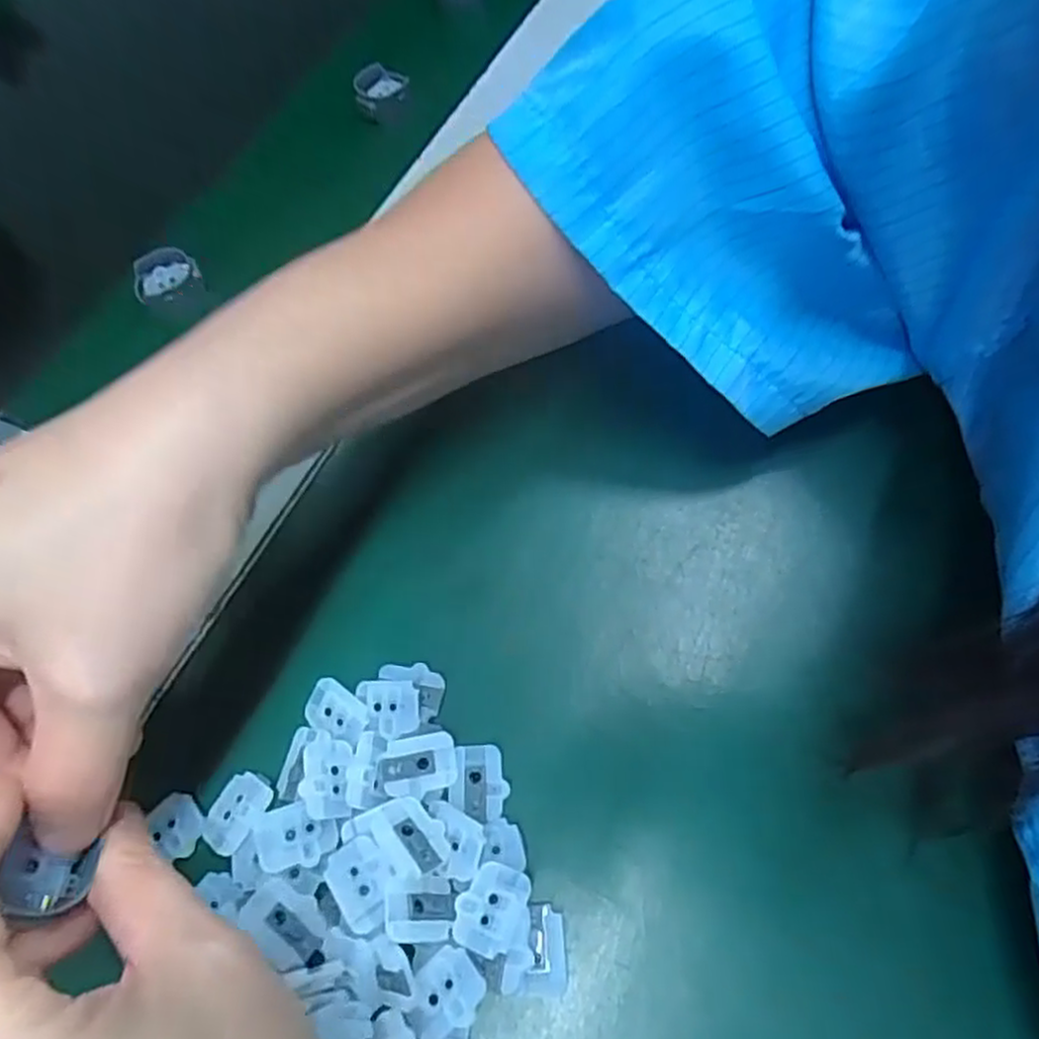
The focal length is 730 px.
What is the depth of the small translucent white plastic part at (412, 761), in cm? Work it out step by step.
Edges: (377, 765), (456, 765)
Physical span ~ 2.3 cm
Apparent span = 456 - 377 = 79 px
Distance from the camera = focal length * physical span / apparent span = 730 * 2.3 / 79 = 21.3 cm
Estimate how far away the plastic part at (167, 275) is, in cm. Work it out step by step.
Edges: (133, 275), (201, 275)
Physical span ~ 3.0 cm
Apparent span = 201 - 133 = 68 px
Distance from the camera = focal length * physical span / apparent span = 730 * 3.0 / 68 = 32.2 cm
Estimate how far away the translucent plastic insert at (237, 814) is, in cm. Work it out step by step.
Edges: (262, 777), (210, 848)
Physical span ~ 2.6 cm
Apparent span = sqrt((262 - 210)**2 + (848 - 777)**2) = 88 px
Distance from the camera = focal length * physical span / apparent span = 730 * 2.6 / 88 = 21.6 cm
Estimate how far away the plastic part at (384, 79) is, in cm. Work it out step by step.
Edges: (352, 82), (409, 82)
Physical span ~ 2.8 cm
Apparent span = 409 - 352 = 57 px
Distance from the camera = focal length * physical span / apparent span = 730 * 2.8 / 57 = 35.9 cm
